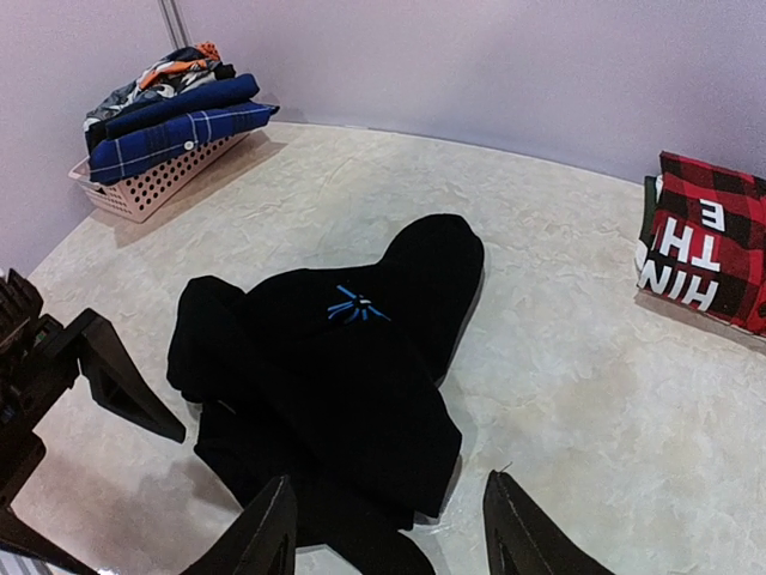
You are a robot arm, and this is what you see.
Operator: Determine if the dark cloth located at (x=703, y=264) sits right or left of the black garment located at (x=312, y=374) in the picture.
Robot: right
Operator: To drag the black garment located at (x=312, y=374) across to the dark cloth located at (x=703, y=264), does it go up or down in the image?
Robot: up
